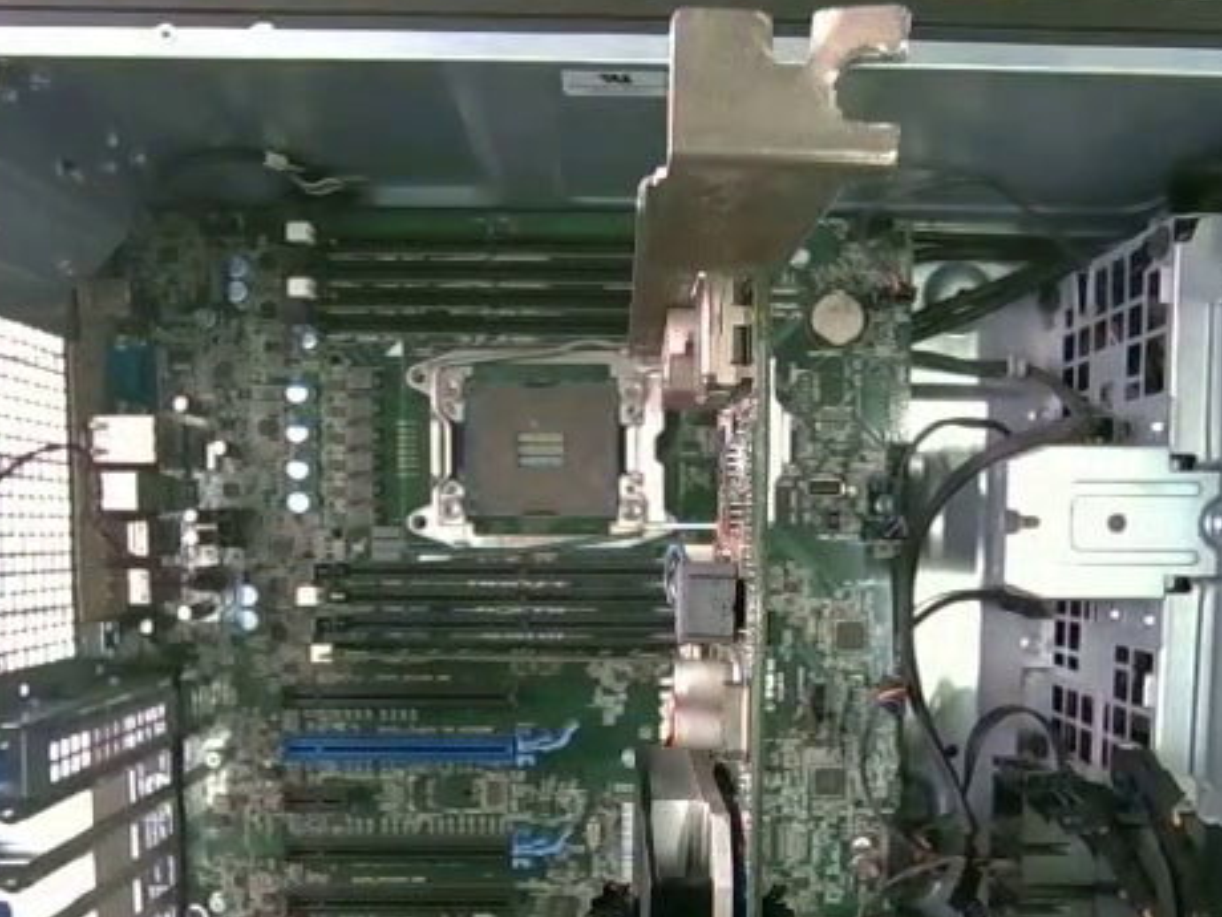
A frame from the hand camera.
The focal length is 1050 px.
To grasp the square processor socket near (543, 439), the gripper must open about 0.06 m.
